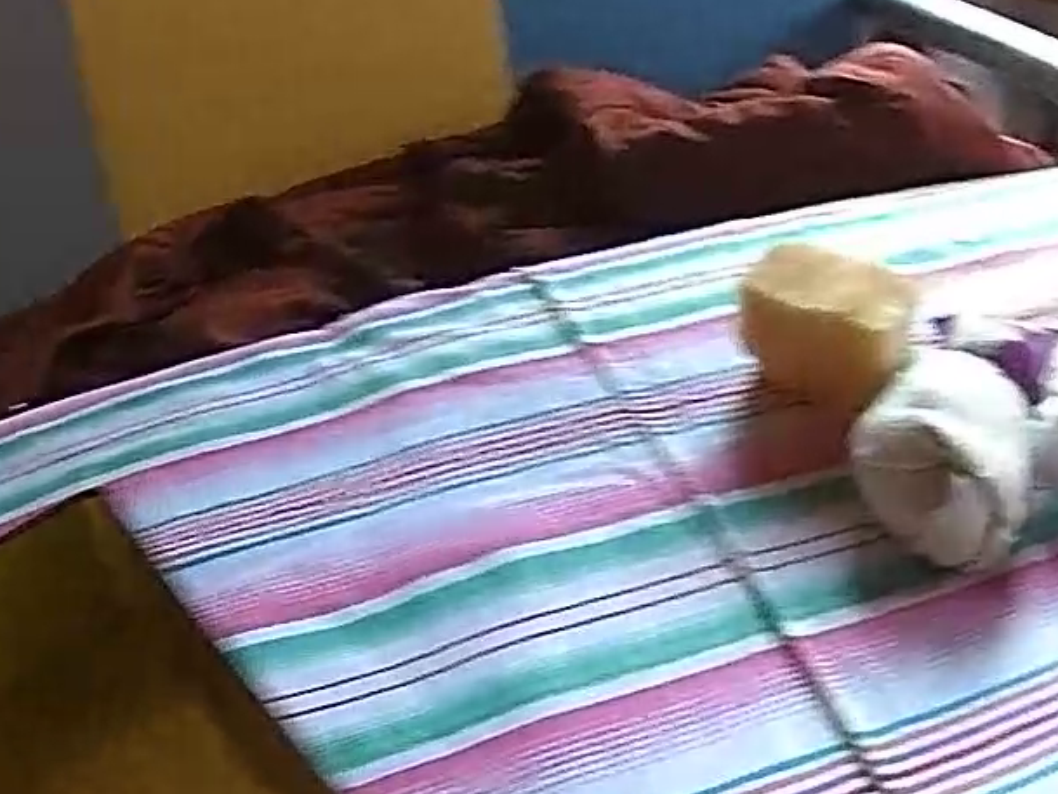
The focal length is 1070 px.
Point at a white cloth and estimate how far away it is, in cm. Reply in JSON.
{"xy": [944, 450], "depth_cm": 30.2}
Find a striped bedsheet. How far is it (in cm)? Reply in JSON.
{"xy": [683, 756], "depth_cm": 27.3}
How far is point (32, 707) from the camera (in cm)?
30.7
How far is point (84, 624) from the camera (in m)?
0.317
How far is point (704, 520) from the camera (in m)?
0.346
